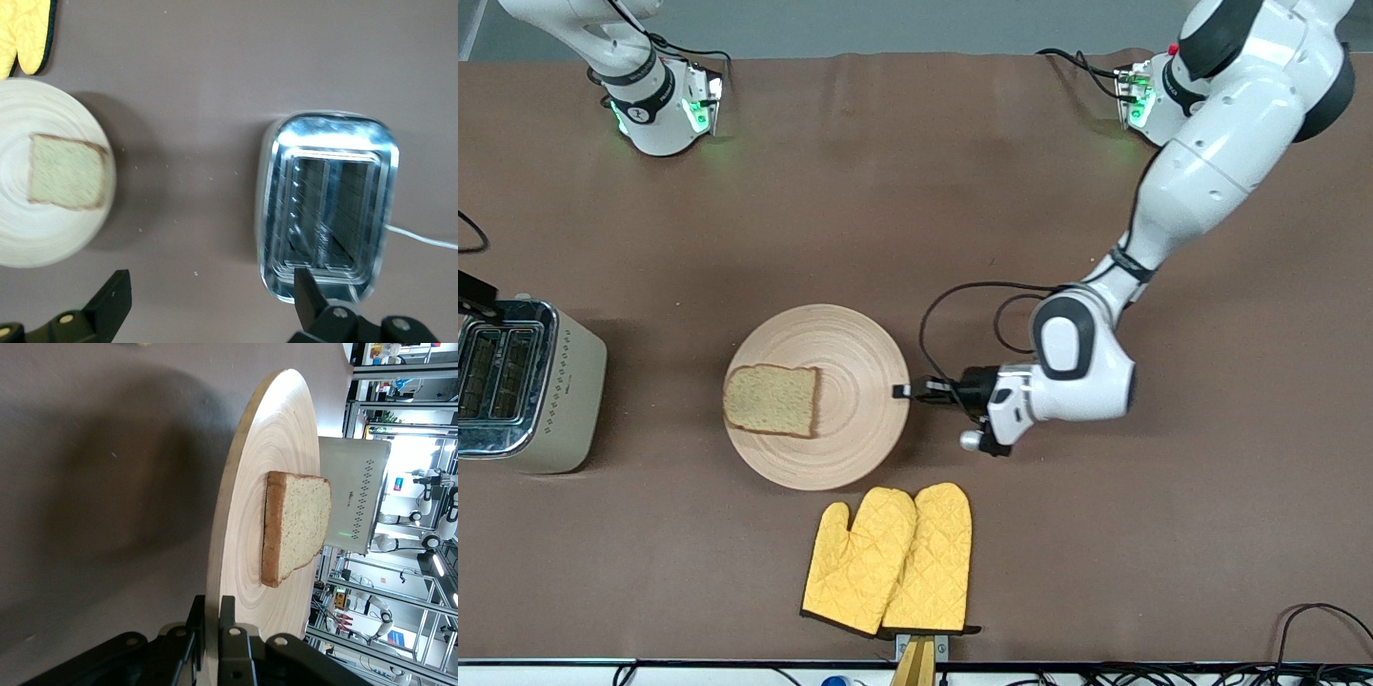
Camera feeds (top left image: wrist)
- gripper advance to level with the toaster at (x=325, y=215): 17.6 centimeters
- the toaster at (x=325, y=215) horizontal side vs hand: right
